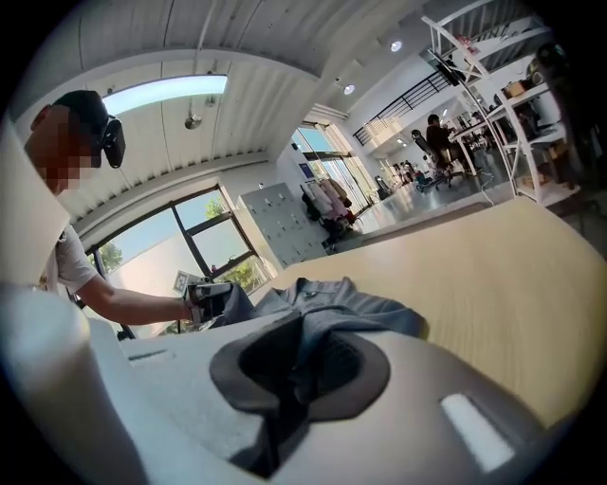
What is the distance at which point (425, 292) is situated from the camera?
157 mm

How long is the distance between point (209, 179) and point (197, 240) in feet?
3.655

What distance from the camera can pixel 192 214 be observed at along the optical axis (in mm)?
2156

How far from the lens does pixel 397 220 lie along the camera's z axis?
2140 mm

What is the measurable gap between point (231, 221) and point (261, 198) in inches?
32.85

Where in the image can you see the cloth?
(308, 326)

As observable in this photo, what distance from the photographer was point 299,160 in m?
3.500

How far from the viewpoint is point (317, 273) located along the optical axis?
49.2 centimetres

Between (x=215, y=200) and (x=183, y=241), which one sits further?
(x=215, y=200)

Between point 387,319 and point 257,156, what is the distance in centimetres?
339.9

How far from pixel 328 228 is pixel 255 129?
2.489 meters

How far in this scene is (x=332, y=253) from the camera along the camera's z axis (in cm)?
290.4

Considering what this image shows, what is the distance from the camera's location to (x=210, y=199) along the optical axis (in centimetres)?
239.7

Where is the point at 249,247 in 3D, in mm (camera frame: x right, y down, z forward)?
(-1044, 78, 2583)

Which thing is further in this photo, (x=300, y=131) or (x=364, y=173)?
(x=364, y=173)

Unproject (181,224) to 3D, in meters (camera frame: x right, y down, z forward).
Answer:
(-2.099, -0.317, 1.970)

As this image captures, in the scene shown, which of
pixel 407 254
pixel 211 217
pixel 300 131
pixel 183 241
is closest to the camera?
pixel 407 254

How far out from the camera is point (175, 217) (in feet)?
6.321
